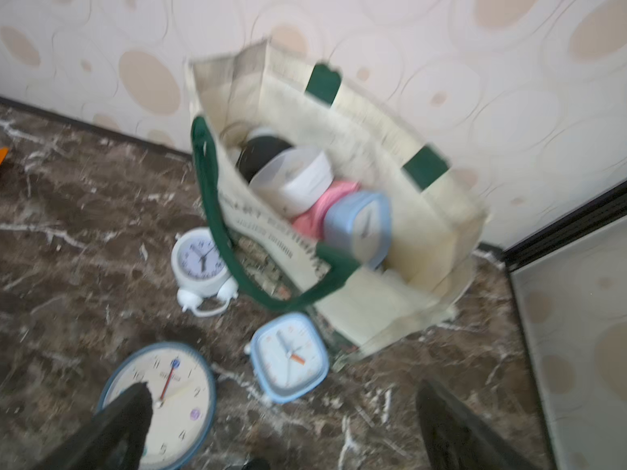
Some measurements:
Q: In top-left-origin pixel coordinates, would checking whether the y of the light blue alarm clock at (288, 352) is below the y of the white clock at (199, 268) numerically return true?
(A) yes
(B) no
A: B
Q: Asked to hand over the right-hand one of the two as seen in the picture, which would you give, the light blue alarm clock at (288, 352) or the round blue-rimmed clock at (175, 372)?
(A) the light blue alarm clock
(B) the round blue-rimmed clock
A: A
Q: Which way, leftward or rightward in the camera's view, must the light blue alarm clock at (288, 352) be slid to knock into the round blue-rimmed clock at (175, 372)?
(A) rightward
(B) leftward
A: B
